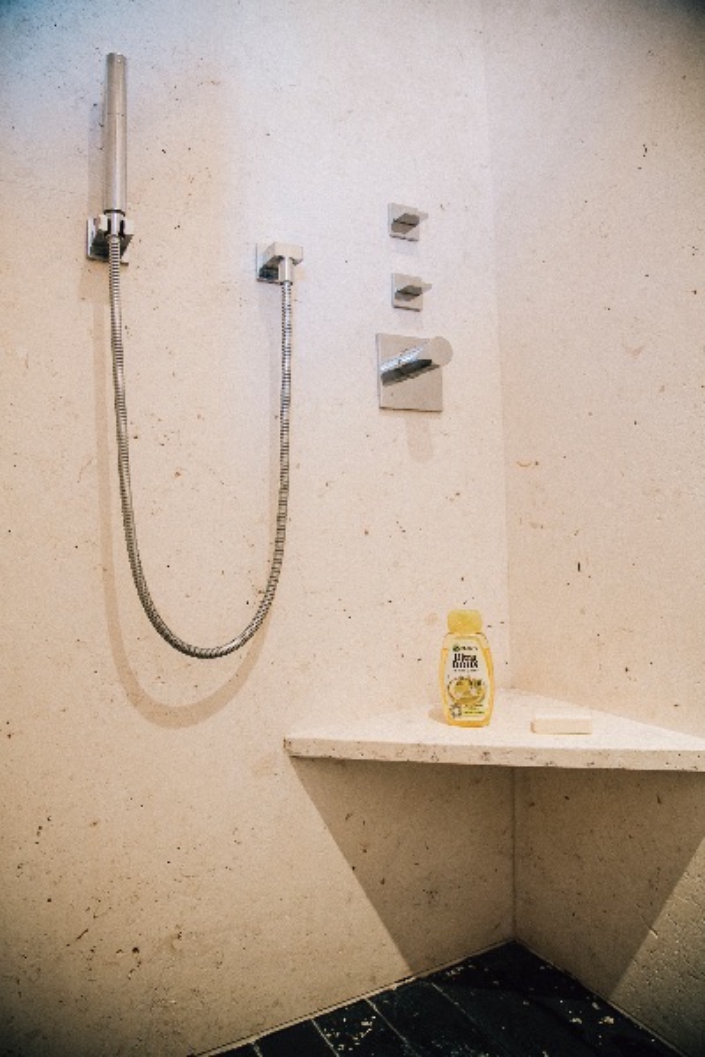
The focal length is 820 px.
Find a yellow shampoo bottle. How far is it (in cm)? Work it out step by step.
Location: (466, 670)
Endpoints: (464, 610), (469, 724)
Span in pixels = √((469 − 464)² + (724 − 610)²) = 114 px
Actual span ≈ 17.9 cm
Depth = focal length × actual span / span in pixels = 820 × 17.9 / 114 = 128.8 cm
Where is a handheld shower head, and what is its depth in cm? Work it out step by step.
Location: (115, 134)
Endpoints: (115, 51), (115, 212)
Span in pixels = 212 − 51 = 161 px
Actual span ≈ 22.5 cm
Depth = focal length × actual span / span in pixels = 820 × 22.5 / 161 = 114.6 cm
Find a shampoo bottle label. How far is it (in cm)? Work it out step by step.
Location: (466, 680)
Endpoints: (464, 642), (467, 719)
Span in pixels = √((467 − 464)² + (719 − 642)²) = 77 px
Actual span ≈ 12.1 cm
Depth = focal length × actual span / span in pixels = 820 × 12.1 / 77 = 128.9 cm
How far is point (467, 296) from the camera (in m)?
1.490
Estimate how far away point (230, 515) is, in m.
1.274
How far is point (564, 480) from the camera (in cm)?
139.4
